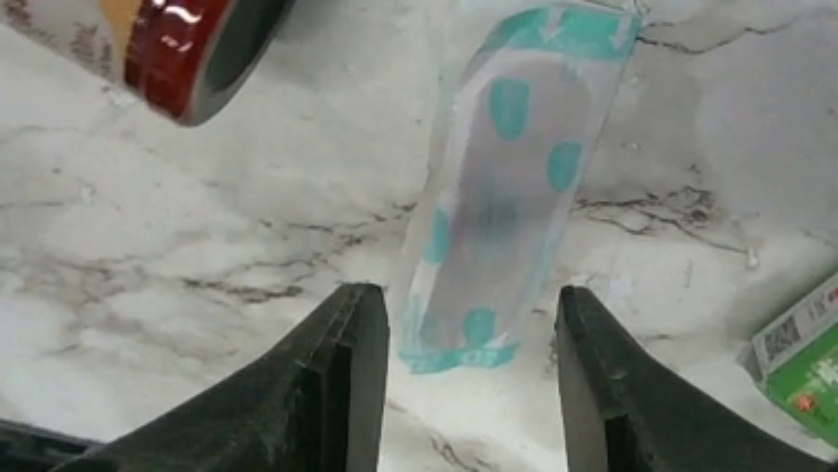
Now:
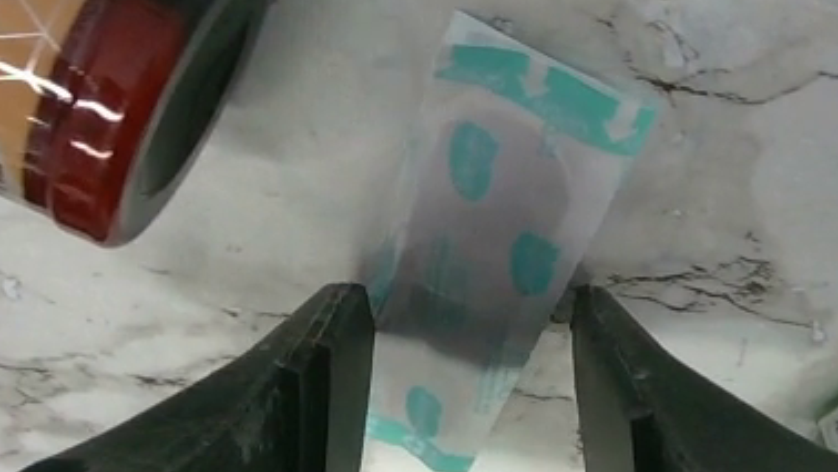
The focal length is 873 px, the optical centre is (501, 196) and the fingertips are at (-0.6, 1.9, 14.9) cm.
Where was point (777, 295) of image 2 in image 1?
[717, 223]
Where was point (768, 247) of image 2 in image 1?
[708, 178]
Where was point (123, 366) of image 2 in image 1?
[172, 269]
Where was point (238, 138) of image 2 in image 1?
[282, 69]
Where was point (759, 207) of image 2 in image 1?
[701, 143]
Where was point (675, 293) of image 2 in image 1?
[632, 217]
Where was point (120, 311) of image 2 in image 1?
[175, 218]
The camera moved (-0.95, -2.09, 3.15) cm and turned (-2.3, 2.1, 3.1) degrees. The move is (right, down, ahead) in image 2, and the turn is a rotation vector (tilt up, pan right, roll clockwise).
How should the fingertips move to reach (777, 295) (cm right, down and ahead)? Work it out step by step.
Same point in image 1: (717, 223)
Lens distortion: small
Corrected for the turn = (717, 223) rotated by (2.3, -2.1, -3.1) degrees = (683, 177)
Disparity in y = 177 - 295 = -118 px
Pixels from centre = 177 - 196 = -19 px
Depth = (focal length * move down - pixels from centre * move ahead) / disparity = (873 * (-2.09) - (-19) * 3.15) / (-118) = (-1824.57 - (-59.85)) / (-118) = -1764.72 / (-118) = 15.0 cm
Right of the camera = (x - centre x) * depth / focal length = (777 - 501) * 15.0 / 873 = 4.7 cm
Down from the camera = (y - centre y) * depth / focal length = (295 - 196) * 15.0 / 873 = 1.7 cm
From the fingertips = (right, down, depth) - fingertips = (4.7, 1.7, 15.0) - (-0.6, 1.9, 14.9) = (5.3, -0.2, 0.1) cm
Would the fingertips close on that exact spot? no
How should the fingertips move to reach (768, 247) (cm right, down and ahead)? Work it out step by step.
Same point in image 1: (708, 178)
Lens distortion: small
Corrected for the turn = (708, 178) rotated by (2.3, -2.1, -3.1) degrees = (673, 133)
Disparity in y = 133 - 247 = -114 px
Pixels from centre = 133 - 196 = -63 px
Depth = (focal length * move down - pixels from centre * move ahead) / disparity = (873 * (-2.09) - (-63) * 3.15) / (-114) = (-1824.57 - (-198.45)) / (-114) = -1626.12 / (-114) = 14.3 cm
Right of the camera = (x - centre x) * depth / focal length = (768 - 501) * 14.3 / 873 = 4.4 cm
Down from the camera = (y - centre y) * depth / focal length = (247 - 196) * 14.3 / 873 = 0.8 cm
From the fingertips = (right, down, depth) - fingertips = (4.4, 0.8, 14.3) - (-0.6, 1.9, 14.9) = (5.0, -1.1, -0.6) cm
Would the fingertips close on that exact spot? maybe
